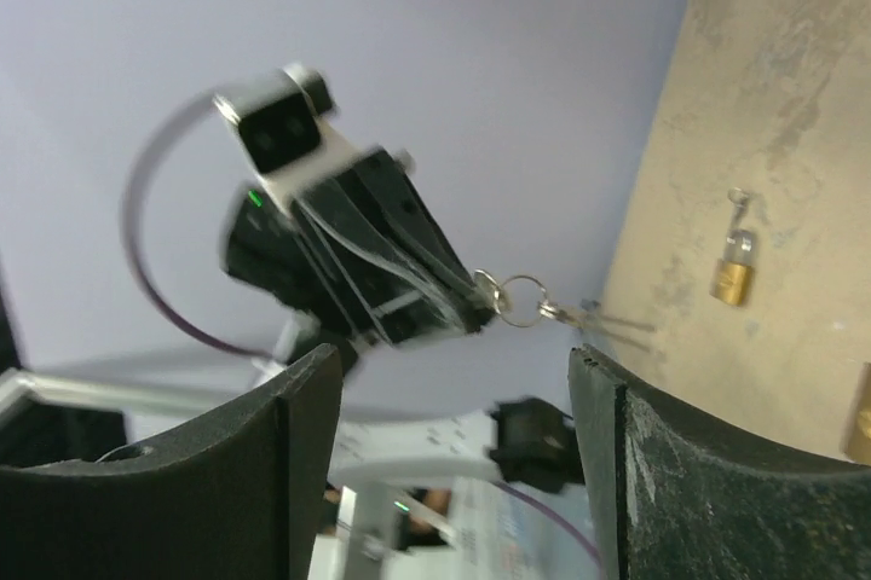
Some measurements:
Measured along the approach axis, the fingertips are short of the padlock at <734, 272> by 7.4 in.
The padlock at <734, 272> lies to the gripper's right.
